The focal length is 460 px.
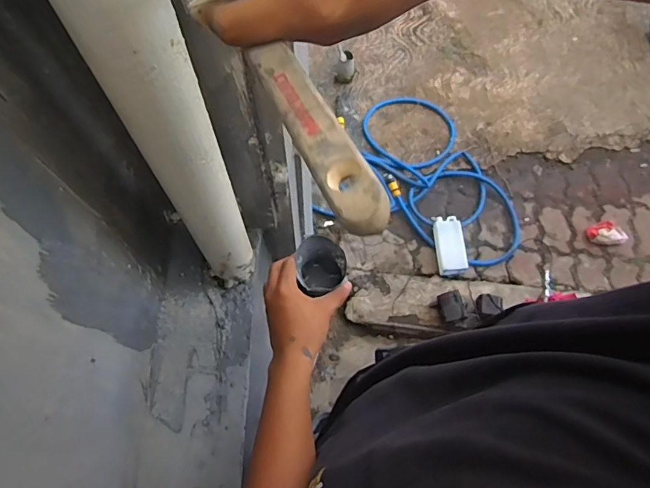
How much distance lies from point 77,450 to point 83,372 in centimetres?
8.1

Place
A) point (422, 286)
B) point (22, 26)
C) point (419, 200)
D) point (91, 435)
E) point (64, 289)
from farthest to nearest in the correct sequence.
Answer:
1. point (419, 200)
2. point (422, 286)
3. point (91, 435)
4. point (64, 289)
5. point (22, 26)

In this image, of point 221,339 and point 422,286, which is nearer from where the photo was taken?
point 221,339

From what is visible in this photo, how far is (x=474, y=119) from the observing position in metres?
1.938

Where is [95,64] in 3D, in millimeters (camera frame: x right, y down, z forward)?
(-171, -133, 334)

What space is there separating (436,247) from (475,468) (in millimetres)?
1459

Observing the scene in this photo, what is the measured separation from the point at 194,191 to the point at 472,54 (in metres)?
1.969

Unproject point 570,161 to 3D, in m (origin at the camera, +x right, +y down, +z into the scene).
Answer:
(0.982, -0.330, 1.891)

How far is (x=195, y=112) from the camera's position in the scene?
40.7cm

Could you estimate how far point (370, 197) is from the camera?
16.5 centimetres

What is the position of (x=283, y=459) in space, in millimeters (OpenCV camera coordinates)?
(-45, 231, 492)

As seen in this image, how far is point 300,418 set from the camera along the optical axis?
20.46 inches

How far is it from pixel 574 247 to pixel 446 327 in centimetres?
60.1

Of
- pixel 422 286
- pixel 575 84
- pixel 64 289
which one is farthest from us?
pixel 575 84

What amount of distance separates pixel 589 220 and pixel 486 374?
5.491ft

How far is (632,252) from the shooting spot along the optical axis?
1.719 meters

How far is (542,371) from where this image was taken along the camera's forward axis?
12.52 inches

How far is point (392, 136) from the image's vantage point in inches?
75.91

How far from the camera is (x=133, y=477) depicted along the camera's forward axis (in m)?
0.649

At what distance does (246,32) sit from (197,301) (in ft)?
2.038

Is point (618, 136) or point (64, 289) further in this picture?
point (618, 136)

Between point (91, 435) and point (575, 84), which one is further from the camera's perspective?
point (575, 84)

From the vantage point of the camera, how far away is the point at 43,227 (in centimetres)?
41.7
